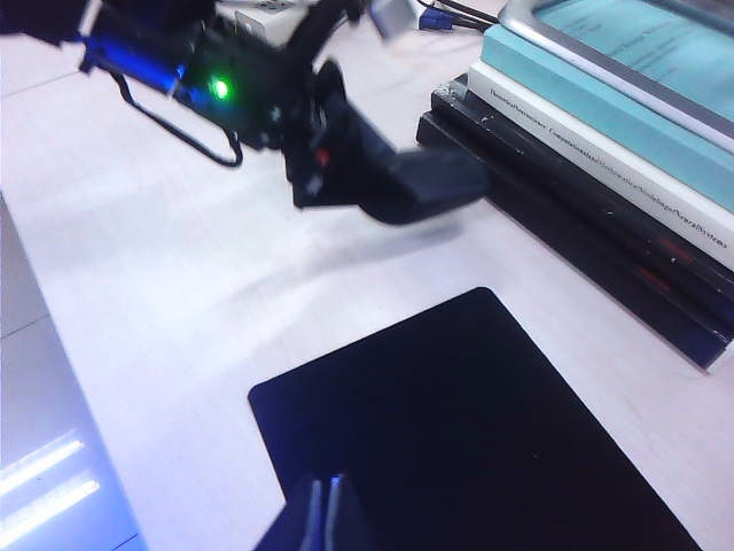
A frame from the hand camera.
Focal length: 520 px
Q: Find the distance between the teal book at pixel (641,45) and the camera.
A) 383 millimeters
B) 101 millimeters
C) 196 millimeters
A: A
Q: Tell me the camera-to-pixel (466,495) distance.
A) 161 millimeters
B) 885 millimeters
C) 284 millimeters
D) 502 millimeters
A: C
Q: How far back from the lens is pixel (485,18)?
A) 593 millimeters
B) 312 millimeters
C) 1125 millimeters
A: A
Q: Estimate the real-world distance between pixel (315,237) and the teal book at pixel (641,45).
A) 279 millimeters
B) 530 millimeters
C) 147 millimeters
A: A
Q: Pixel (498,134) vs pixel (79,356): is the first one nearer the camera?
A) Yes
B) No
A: B
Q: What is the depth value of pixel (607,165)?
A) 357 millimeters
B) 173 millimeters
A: A
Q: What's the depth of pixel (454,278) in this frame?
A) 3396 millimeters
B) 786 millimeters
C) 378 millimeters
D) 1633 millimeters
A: C
